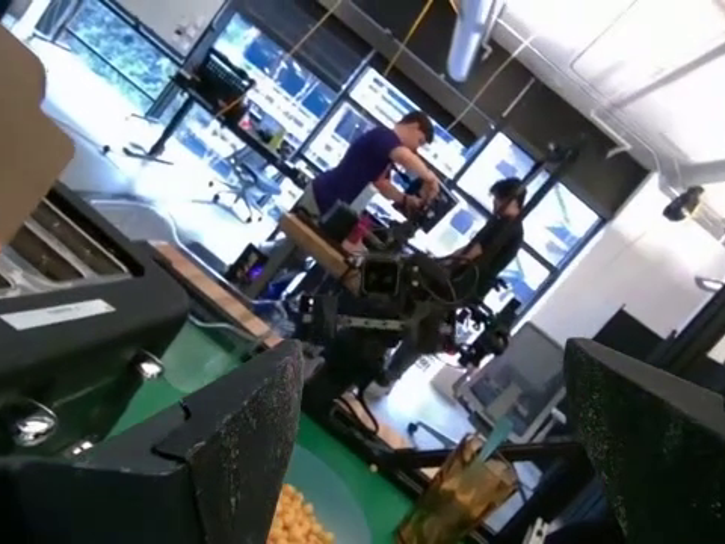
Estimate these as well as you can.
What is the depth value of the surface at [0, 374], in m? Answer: Around 0.226 meters.
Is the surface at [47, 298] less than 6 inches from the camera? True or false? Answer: false
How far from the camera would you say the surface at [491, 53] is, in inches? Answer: It's 166.2 inches away.
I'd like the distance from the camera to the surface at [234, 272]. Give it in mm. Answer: 2735 millimeters or so.
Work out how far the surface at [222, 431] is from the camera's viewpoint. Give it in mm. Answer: I'd estimate 68 millimeters.
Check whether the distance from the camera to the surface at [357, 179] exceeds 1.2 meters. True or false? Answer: true
